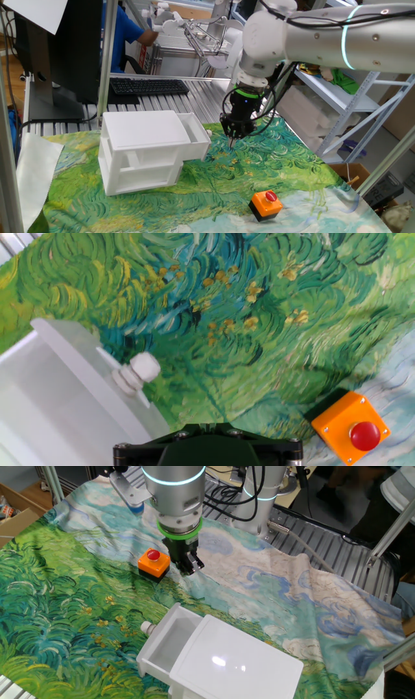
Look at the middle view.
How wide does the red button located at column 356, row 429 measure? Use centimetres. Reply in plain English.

The width across the red button located at column 356, row 429 works out to 3.8 centimetres.

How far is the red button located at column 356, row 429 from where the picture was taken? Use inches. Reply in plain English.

From where the picture was taken, the red button located at column 356, row 429 is about 15.1 inches away.

